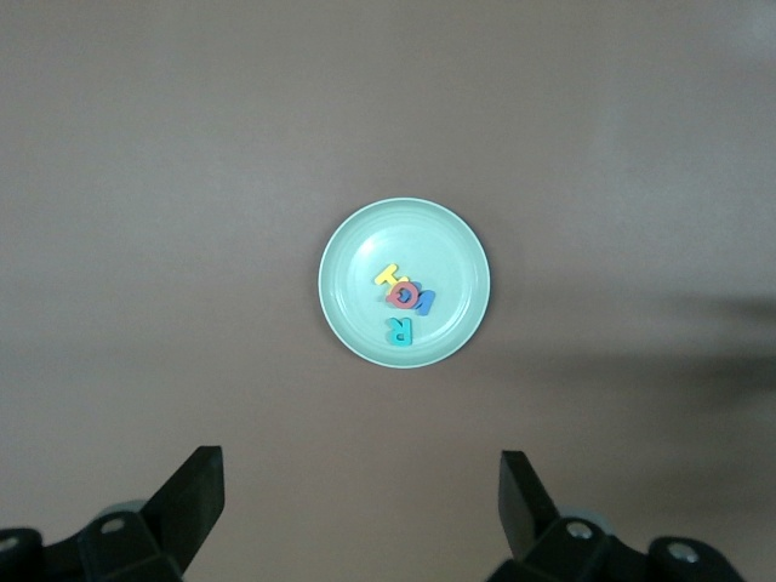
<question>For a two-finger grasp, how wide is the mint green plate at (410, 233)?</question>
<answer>About 19.8 cm, judging by the image.</answer>
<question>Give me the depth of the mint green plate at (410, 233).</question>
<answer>The mint green plate at (410, 233) sits about 56.0 cm away.</answer>
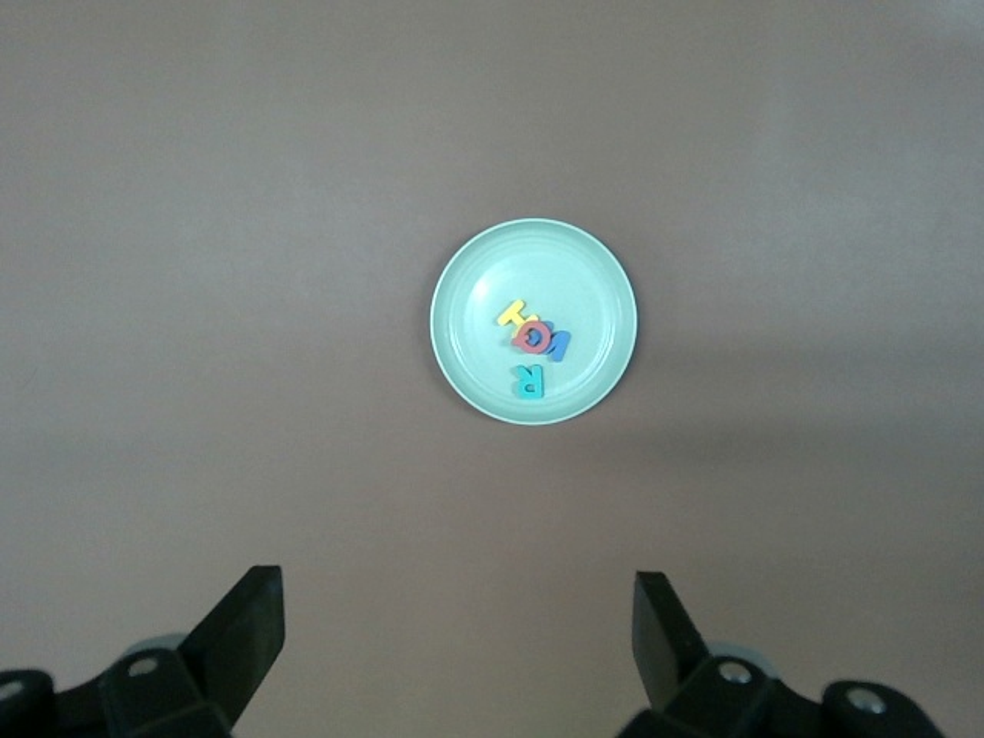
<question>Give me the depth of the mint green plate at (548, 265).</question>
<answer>The mint green plate at (548, 265) sits about 58.7 cm away.</answer>
